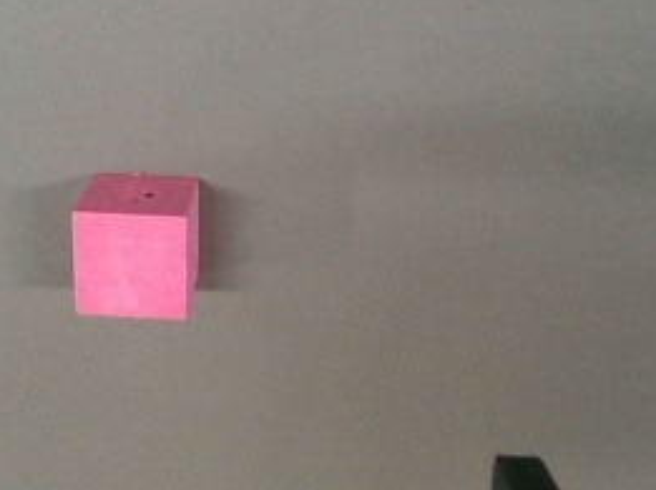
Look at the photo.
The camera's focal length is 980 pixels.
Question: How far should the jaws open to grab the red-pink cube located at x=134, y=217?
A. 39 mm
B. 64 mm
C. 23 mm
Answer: B

